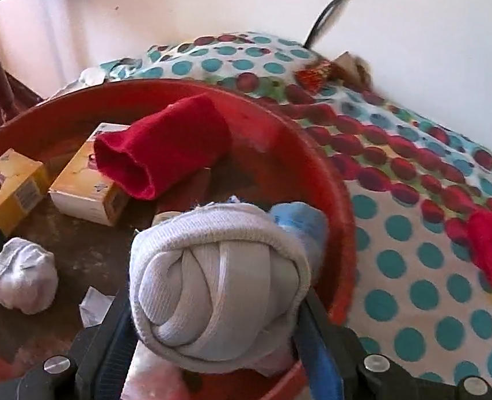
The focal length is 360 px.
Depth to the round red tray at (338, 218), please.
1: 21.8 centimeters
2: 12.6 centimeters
1
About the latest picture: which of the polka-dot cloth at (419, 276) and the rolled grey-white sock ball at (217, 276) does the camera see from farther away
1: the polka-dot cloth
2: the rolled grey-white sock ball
1
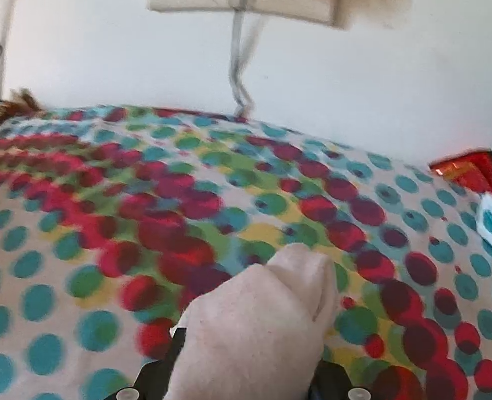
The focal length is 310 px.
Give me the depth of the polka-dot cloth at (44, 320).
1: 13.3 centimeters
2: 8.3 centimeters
1
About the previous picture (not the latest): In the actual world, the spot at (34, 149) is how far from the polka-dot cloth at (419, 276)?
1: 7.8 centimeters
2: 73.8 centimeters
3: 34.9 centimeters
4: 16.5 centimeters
3
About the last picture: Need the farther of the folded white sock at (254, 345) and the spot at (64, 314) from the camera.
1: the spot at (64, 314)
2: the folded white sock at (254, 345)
1
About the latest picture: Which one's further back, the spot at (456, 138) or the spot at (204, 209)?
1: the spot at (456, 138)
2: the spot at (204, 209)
1
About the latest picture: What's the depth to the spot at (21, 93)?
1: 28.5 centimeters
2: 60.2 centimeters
1
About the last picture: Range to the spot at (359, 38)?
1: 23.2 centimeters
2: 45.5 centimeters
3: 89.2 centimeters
1
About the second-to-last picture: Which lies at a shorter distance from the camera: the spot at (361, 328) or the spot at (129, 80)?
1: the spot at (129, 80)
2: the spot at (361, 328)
2
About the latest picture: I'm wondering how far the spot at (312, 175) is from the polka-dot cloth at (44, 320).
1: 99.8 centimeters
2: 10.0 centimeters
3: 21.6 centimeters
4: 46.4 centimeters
3
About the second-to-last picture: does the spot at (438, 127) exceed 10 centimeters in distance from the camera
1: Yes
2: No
1
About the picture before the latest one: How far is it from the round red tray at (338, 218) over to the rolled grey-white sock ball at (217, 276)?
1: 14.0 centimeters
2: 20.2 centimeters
1
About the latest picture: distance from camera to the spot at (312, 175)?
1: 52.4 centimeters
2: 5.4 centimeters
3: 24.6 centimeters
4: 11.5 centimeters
3
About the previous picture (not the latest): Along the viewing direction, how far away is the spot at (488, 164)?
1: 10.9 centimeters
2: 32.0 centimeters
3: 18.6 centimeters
2
